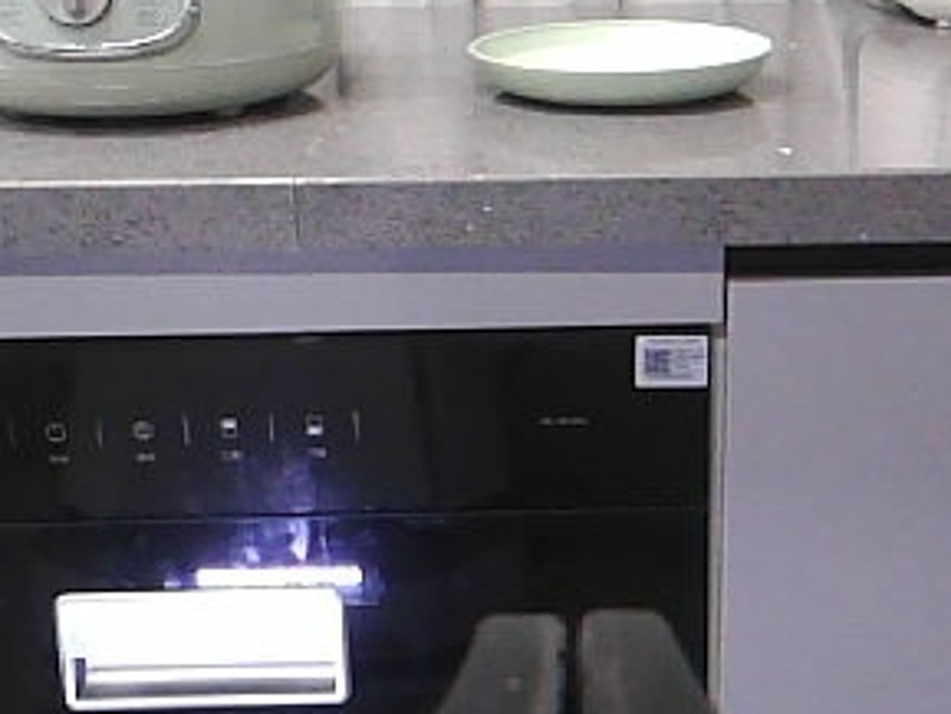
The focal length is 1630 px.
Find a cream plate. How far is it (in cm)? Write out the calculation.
Pixel: (616, 67)
Endpoints: (478, 64), (761, 64)
Span in pixels = 761 − 478 = 283 px
Real span ≈ 18.4 cm
Depth = focal length × real span ÷ span in pixels = 1630 × 18.4 ÷ 283 = 106.0 cm
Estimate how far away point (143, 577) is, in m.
0.938
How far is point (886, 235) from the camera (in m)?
0.865
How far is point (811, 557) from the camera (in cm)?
94.3
